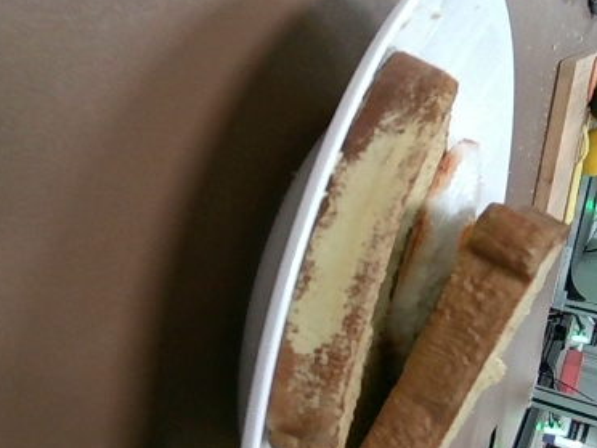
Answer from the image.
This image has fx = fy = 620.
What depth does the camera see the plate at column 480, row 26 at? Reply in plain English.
The distance between the lens and the plate at column 480, row 26 is 20.9 centimetres.

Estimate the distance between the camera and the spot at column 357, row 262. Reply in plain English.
The estimated depth of the spot at column 357, row 262 from the camera is 12.8 centimetres.

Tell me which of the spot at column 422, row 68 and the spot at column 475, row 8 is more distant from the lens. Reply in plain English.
Depth comparison of the spot at column 422, row 68 and the spot at column 475, row 8: the farther is the spot at column 475, row 8.

